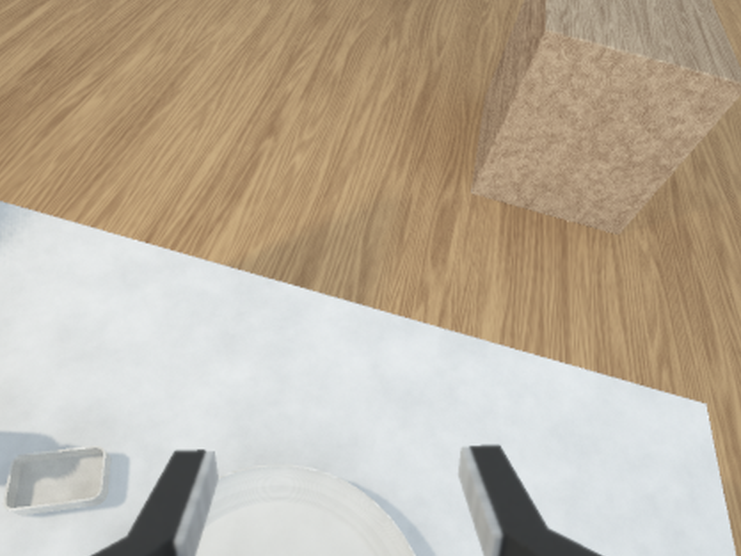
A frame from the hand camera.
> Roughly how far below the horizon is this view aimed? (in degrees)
51 degrees
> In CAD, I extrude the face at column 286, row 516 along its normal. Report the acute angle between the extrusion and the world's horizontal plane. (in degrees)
90 degrees
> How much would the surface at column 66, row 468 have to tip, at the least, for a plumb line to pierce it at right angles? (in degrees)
1 degree
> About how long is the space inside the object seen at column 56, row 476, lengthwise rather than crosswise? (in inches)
3 inches
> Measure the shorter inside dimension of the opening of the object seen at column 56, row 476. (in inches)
2 inches
